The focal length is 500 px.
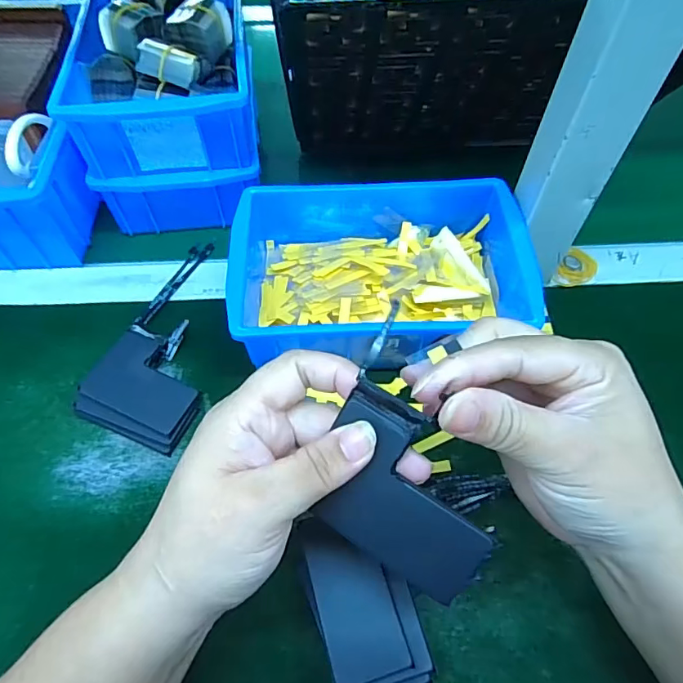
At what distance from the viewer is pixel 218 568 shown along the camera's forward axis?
0.571 feet

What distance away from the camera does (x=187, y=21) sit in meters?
0.370

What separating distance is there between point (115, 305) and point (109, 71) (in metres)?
0.181

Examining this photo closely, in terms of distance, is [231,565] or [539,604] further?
[539,604]

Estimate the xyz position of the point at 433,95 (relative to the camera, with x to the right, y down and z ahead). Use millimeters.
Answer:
(73, -194, 392)

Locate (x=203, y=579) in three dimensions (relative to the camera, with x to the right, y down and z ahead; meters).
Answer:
(-0.049, 0.084, 0.176)

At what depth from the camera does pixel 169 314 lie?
15.07 inches

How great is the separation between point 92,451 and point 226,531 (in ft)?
0.651

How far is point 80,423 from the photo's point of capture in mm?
334

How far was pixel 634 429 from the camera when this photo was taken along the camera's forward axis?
18.1cm

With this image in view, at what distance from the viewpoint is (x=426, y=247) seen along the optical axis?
1.315 ft

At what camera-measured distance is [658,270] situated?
1.343 feet

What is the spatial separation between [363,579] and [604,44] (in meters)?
0.290

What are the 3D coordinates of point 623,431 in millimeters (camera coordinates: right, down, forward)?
(102, 33, 180)

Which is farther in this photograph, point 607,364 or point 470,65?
point 470,65

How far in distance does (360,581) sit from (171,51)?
0.368 metres

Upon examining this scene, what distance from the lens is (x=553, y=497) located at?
0.606 feet

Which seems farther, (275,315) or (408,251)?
(408,251)

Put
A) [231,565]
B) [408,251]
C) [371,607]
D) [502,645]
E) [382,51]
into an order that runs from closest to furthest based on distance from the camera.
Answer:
[231,565] → [371,607] → [502,645] → [382,51] → [408,251]

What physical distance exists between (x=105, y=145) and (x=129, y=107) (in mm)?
34

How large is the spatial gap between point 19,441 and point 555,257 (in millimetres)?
400

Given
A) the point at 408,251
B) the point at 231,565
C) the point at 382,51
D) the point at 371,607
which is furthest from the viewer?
the point at 408,251

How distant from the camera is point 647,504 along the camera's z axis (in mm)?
179
